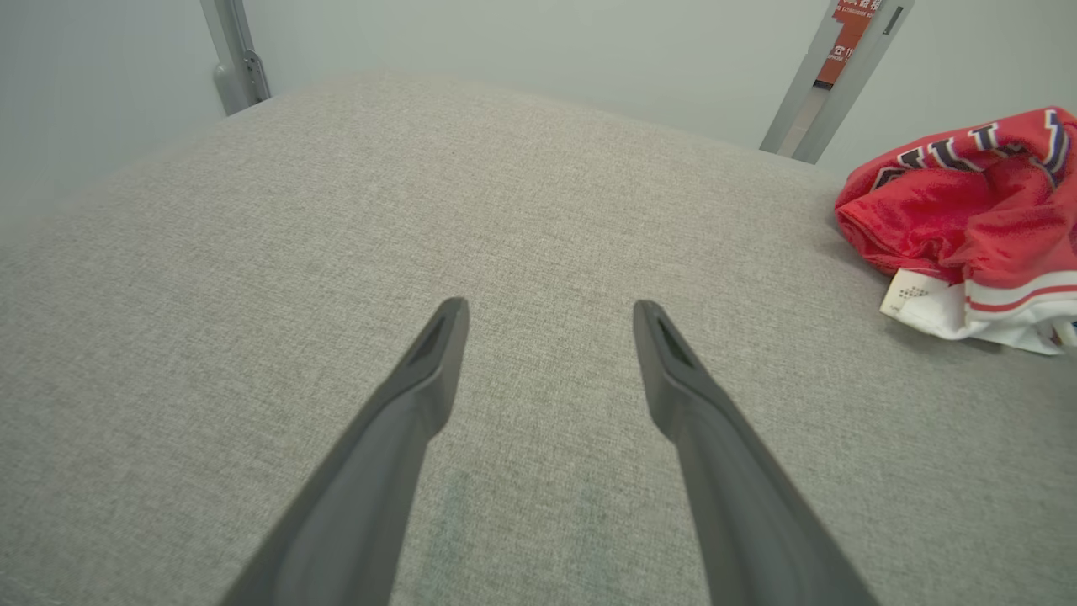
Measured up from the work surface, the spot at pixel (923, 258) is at 1.6 cm.
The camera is 16.2 cm above the work surface.
